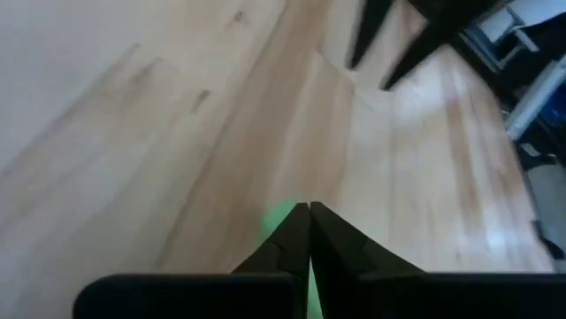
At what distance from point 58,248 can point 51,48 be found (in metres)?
0.075

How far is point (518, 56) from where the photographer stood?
49.2 centimetres

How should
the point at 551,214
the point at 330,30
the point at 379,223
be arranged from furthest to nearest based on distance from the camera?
the point at 551,214, the point at 330,30, the point at 379,223

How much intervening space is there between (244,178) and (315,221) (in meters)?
0.055

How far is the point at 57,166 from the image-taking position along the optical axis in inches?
3.67

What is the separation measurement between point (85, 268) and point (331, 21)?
25.0cm

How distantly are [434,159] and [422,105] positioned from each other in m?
0.067

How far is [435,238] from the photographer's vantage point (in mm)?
206

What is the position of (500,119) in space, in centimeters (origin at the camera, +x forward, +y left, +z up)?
(47.0, -35.8, 7.2)

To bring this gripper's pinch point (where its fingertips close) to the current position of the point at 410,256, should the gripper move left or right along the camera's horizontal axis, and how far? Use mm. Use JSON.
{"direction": "right", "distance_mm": 70}

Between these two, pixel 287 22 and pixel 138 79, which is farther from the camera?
pixel 287 22

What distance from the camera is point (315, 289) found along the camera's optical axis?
0.425 ft

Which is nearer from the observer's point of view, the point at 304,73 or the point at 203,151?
the point at 203,151

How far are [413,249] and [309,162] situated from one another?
9.3cm

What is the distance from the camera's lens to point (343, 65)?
0.763 ft

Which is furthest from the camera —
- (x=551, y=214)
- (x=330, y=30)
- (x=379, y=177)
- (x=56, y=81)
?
(x=551, y=214)

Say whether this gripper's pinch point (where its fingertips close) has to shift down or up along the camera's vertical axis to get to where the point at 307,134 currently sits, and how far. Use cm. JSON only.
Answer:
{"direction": "up", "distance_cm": 3.6}

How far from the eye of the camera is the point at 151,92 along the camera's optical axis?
0.124 m

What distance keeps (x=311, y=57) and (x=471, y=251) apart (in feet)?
0.655

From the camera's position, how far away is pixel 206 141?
0.130 m

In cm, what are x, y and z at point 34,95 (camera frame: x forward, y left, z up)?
(9.8, 8.6, 2.3)

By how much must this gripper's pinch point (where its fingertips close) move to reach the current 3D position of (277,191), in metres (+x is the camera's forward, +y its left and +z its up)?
(0.032, 0.014, 0.005)

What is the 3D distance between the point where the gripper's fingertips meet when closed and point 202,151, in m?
0.055

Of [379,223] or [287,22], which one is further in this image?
[287,22]

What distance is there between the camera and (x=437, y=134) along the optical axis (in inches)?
11.31

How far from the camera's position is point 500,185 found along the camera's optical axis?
1.092ft

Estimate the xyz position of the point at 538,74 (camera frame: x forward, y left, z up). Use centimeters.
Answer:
(46.7, -41.7, 14.4)
